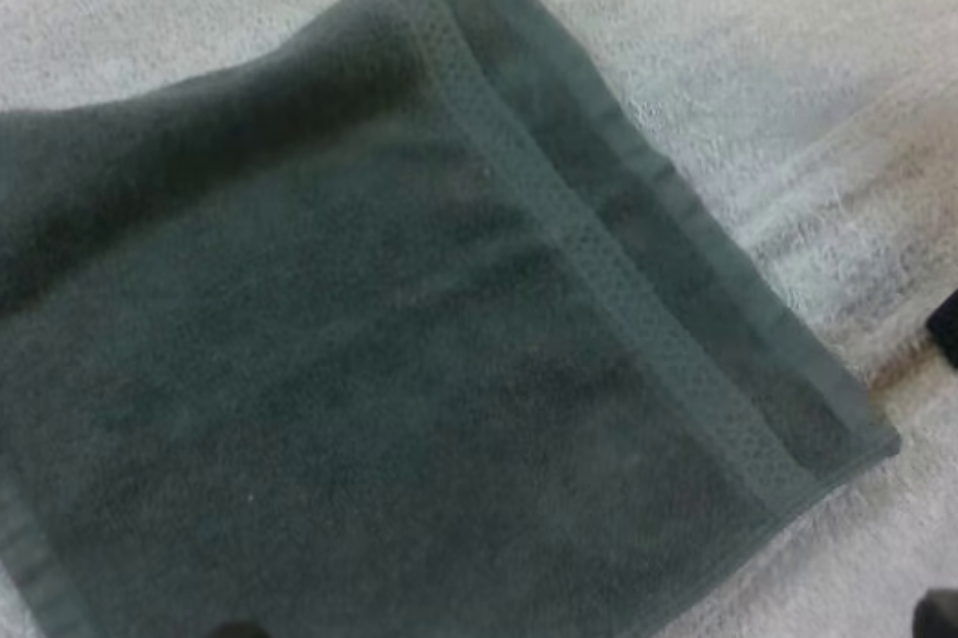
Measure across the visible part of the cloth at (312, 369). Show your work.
True span ≈ 26.0 cm
Opposite edges: (1, 554), (665, 161)
Span in pixels = √((665 − 1)² + (554 − 161)²) = 772 px
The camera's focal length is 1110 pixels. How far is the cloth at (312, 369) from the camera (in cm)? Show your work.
Depth = focal length × true span ÷ span in pixels = 1110 × 26.0 ÷ 772 = 37.4 cm
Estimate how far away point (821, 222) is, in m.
0.47
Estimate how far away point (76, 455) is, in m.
0.32
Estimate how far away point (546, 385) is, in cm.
36.9
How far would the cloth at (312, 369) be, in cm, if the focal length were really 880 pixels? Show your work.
Depth = focal length × true span ÷ span in pixels = 880 × 26.0 ÷ 772 = 29.6 cm
